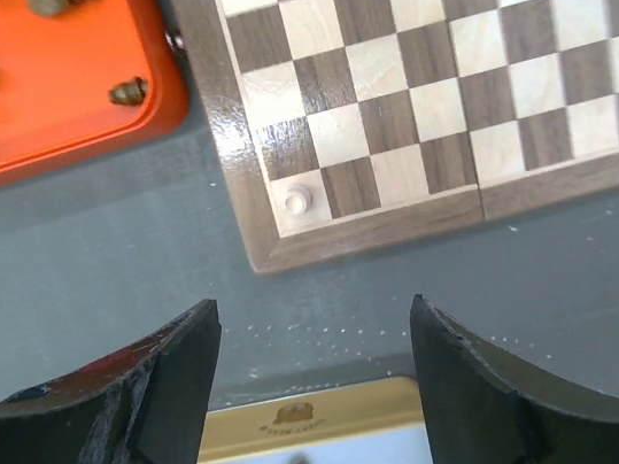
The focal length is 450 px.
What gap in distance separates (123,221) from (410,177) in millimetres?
182

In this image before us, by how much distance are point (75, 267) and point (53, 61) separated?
0.414 feet

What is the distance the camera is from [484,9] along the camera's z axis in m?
0.247

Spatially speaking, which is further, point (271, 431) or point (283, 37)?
point (271, 431)

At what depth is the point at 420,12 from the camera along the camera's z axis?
0.810ft

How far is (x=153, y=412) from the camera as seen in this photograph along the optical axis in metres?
0.089

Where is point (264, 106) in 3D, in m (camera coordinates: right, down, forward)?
(-0.025, -0.070, 0.256)

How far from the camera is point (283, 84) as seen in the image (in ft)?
0.834

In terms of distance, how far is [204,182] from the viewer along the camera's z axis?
0.288m

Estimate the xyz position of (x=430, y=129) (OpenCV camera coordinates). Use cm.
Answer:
(6.9, -5.9, 25.7)

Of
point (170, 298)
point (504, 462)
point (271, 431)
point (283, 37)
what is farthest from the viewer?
point (170, 298)

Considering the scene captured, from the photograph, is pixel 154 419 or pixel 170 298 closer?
pixel 154 419

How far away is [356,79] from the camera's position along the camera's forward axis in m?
0.253

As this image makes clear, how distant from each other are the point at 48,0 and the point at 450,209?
10.05 inches

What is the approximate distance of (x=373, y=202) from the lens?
0.868ft

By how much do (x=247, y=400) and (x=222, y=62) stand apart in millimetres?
220

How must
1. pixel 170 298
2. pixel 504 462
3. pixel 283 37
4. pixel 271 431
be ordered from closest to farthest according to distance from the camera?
pixel 504 462 < pixel 283 37 < pixel 271 431 < pixel 170 298

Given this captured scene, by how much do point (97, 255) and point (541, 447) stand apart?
0.292 m

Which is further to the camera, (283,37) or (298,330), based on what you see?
(298,330)

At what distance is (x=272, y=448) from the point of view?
25.8 cm

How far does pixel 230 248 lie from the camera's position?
295mm

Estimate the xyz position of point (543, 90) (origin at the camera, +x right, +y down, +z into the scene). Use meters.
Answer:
(0.134, -0.081, 0.254)

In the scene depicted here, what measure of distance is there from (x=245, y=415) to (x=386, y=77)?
0.231 m
